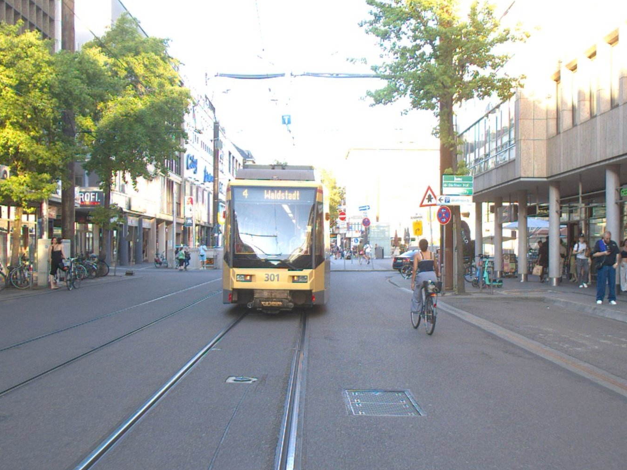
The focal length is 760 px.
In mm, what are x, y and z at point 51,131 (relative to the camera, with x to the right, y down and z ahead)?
(-9471, -3559, 27898)

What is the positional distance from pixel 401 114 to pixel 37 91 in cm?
1186

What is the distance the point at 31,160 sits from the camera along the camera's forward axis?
24.6 m

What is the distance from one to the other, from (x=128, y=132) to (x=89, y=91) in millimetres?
7247

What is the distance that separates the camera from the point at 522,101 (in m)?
27.9

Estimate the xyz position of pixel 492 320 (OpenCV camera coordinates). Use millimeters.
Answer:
(4037, 1832, 16860)

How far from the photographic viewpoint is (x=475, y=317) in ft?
57.6

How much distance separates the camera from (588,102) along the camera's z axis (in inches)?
955

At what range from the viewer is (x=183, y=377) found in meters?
9.28

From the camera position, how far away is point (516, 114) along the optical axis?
2829 centimetres

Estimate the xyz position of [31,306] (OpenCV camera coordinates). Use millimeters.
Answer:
(-7226, 1743, 19757)

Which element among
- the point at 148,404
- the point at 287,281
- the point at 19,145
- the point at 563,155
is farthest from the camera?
the point at 563,155

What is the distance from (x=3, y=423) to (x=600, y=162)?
20.0 metres

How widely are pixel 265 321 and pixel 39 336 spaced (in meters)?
4.48

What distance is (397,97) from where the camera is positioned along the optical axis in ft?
77.5

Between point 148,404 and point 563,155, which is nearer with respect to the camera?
point 148,404

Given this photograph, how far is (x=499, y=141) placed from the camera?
32.8 m

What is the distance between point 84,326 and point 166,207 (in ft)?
192

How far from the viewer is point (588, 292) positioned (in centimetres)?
2359

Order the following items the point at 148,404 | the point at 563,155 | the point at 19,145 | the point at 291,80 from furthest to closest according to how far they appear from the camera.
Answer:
the point at 291,80 > the point at 563,155 > the point at 19,145 > the point at 148,404

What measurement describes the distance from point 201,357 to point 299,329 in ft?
12.8

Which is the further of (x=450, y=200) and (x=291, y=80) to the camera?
(x=291, y=80)

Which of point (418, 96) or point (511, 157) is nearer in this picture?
point (418, 96)
